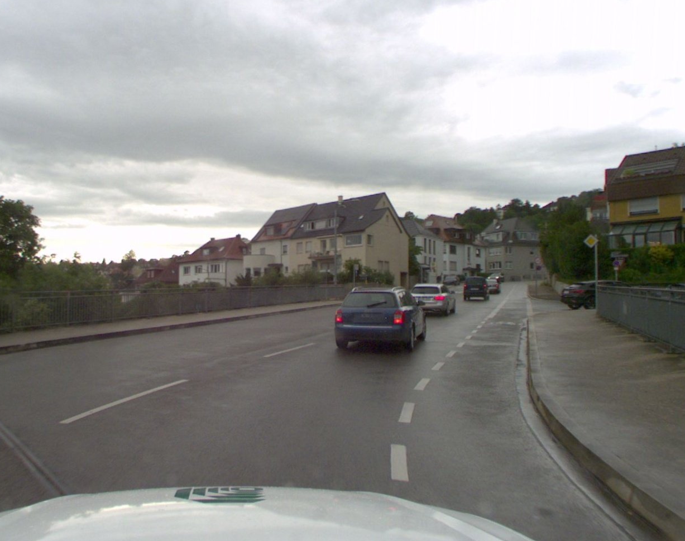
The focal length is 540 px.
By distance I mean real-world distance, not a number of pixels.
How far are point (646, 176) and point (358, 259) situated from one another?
26.7 m

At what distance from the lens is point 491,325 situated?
20563 millimetres

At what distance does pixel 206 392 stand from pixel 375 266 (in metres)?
58.1

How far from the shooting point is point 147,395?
6.88 metres

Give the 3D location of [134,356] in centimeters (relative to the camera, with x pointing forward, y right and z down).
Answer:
(1081, -446, 181)

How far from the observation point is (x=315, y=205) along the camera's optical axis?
255 ft

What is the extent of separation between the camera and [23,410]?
18.7 ft

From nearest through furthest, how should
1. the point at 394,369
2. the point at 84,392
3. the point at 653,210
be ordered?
the point at 84,392
the point at 394,369
the point at 653,210

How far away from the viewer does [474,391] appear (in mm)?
8188

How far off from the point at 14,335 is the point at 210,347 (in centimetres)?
605

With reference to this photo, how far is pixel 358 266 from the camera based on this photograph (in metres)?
58.4

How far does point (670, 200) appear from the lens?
49.5 m

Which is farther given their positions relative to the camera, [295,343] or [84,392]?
[295,343]

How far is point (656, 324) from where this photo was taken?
13.8 metres

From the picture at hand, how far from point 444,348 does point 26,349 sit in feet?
32.9

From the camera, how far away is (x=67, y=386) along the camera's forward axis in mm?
7365

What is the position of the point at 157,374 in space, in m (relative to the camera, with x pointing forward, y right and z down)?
(8.59, -3.12, 1.73)

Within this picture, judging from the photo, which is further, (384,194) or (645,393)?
(384,194)

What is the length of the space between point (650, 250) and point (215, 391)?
45606mm

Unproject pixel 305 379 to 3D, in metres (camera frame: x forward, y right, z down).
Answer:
(8.66, -0.67, 1.71)

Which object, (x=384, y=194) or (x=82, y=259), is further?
(x=384, y=194)

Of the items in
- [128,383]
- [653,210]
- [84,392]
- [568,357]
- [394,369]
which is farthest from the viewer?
[653,210]

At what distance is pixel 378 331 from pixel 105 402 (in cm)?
670
